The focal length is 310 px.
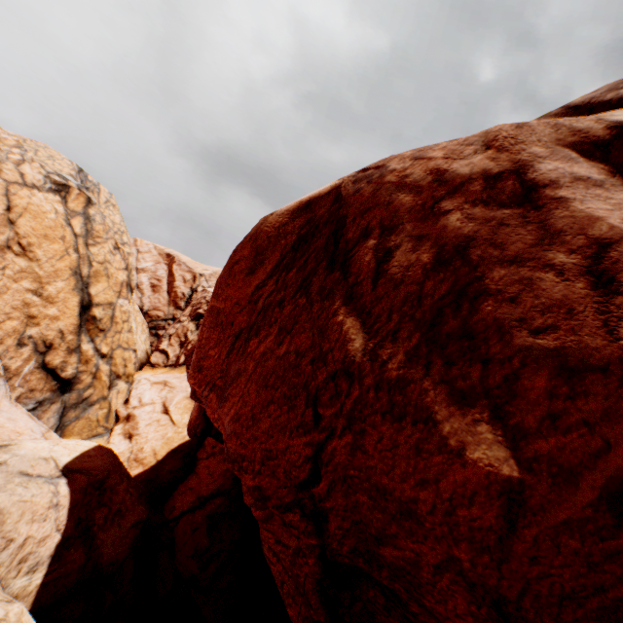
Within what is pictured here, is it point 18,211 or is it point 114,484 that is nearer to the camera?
point 114,484

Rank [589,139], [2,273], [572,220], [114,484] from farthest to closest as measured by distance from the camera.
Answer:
[2,273] → [114,484] → [589,139] → [572,220]

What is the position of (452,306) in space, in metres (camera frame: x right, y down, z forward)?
(1.95, -0.07, 4.32)

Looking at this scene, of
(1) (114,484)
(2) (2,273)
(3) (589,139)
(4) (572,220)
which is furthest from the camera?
(2) (2,273)

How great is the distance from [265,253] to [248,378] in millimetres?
2678

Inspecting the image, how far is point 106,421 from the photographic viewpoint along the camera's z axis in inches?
889

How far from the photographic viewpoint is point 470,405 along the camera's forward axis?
373cm

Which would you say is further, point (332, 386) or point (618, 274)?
point (332, 386)

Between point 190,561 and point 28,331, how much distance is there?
53.0 feet

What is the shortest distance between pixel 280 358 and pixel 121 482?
6889 mm

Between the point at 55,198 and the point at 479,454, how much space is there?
83.7 feet

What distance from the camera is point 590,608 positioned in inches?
122

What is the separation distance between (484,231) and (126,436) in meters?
26.1

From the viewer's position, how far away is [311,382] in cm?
520

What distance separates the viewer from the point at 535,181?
4.54m

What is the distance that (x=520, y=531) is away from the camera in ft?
10.9

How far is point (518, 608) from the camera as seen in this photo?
3309 millimetres

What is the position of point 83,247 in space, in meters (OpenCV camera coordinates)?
(-15.42, -4.31, 21.05)

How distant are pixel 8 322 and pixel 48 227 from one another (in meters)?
6.00

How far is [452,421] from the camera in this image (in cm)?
374

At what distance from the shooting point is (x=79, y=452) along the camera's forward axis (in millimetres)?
8523

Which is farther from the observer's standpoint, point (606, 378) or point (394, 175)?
point (394, 175)

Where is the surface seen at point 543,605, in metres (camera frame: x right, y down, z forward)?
(2.42, 3.07, 3.25)
